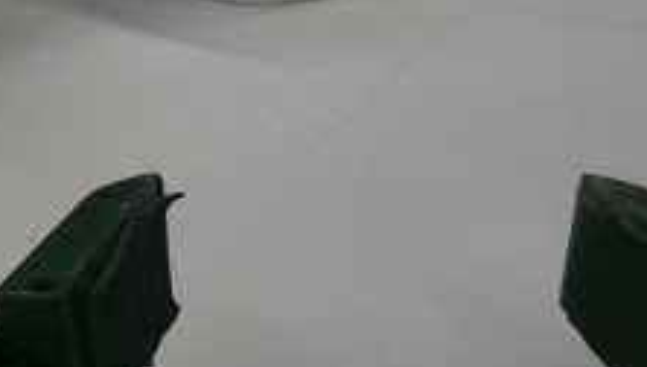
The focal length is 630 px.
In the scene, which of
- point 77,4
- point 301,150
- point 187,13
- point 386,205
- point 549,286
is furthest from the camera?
point 77,4

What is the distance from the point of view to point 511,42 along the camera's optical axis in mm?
281

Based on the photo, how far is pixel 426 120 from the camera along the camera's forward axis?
0.805ft

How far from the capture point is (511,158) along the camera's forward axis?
0.220 m

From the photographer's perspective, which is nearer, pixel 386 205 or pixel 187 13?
pixel 386 205

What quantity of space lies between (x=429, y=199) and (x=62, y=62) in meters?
0.229

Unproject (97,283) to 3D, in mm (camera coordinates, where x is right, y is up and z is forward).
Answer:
(-27, -12, 75)

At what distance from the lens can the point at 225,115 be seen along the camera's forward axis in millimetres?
272

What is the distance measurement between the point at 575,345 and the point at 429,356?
0.037 metres

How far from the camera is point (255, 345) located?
0.579 feet

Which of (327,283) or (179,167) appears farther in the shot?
(179,167)

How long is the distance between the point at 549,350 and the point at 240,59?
0.206 metres

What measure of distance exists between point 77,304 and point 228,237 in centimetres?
14.1

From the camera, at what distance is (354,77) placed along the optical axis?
28.0 cm

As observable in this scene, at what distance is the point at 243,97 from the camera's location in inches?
11.09

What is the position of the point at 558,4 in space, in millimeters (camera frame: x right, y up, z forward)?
(110, 84, 301)

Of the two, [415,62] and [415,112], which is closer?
[415,112]

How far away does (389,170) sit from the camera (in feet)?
0.742

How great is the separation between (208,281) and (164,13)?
22.4cm

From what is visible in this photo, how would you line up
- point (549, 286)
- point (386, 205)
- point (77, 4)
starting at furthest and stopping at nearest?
point (77, 4)
point (386, 205)
point (549, 286)

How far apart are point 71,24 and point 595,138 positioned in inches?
11.96

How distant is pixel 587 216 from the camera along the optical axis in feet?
0.313

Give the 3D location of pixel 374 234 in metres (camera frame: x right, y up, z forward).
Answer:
(0.016, -0.016, 0.203)
